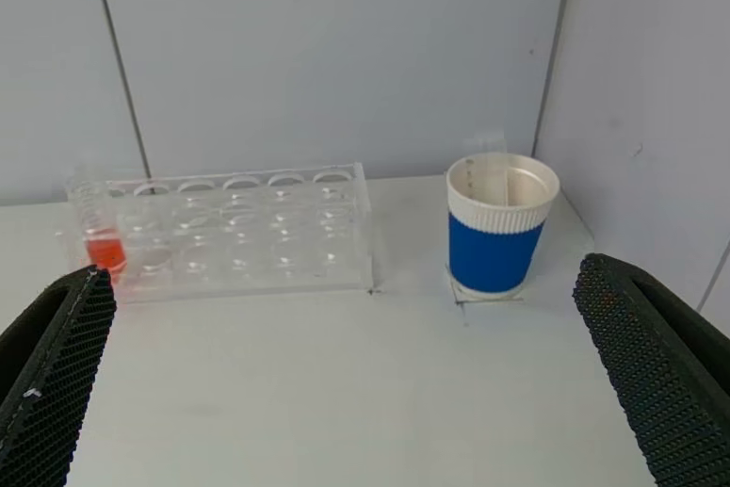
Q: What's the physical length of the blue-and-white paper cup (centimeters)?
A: 10.7 cm
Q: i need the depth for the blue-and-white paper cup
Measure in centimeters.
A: 41.8 cm
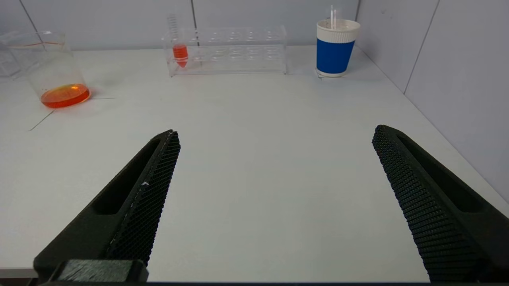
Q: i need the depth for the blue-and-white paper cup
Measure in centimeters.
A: 45.1 cm
